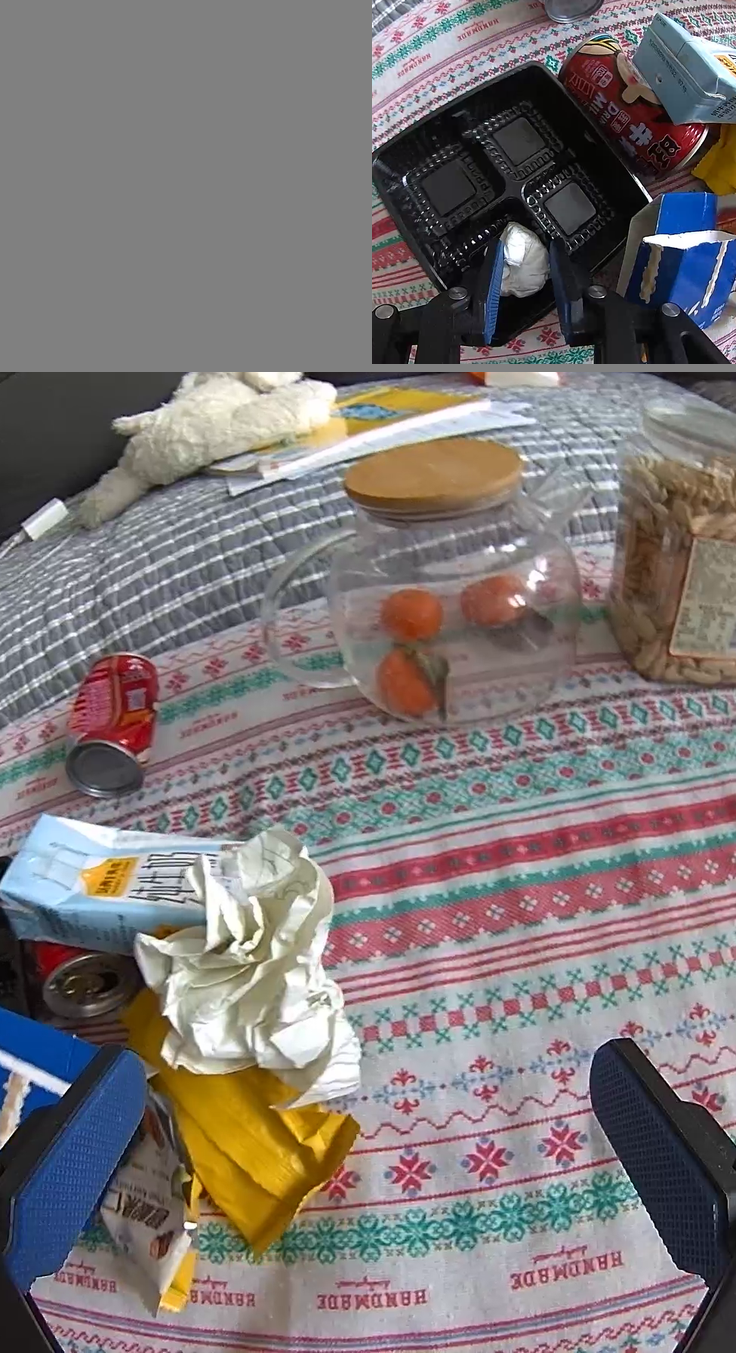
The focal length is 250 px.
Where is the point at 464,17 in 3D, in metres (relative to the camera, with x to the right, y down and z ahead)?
(-0.079, -0.156, 0.181)

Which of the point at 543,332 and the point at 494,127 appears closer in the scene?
the point at 494,127

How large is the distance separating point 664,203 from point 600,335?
0.064 m

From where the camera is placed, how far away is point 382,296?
17.4 centimetres

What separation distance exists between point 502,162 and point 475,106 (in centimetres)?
3.4

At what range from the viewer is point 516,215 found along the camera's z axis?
0.416 ft

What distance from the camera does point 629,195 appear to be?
0.412ft

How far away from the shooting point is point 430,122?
11.2cm

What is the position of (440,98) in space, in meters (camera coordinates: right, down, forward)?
(-0.093, -0.070, 0.179)

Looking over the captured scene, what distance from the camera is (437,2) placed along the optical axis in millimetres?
180

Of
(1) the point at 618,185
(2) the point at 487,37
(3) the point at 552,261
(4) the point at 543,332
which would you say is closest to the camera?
(3) the point at 552,261

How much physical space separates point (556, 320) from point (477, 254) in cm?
8.1

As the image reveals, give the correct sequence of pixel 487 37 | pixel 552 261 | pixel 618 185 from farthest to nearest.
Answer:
1. pixel 487 37
2. pixel 618 185
3. pixel 552 261

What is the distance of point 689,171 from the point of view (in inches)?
6.14

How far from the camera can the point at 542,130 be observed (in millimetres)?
138

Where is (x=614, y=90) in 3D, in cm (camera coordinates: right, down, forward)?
(3.2, -4.8, 11.9)

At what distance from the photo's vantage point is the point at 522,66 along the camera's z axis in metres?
0.128

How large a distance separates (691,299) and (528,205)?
0.090 m

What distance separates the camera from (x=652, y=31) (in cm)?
9.5

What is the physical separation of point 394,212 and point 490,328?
7.4 centimetres

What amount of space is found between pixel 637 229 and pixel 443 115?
0.112 metres

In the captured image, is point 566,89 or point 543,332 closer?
point 566,89
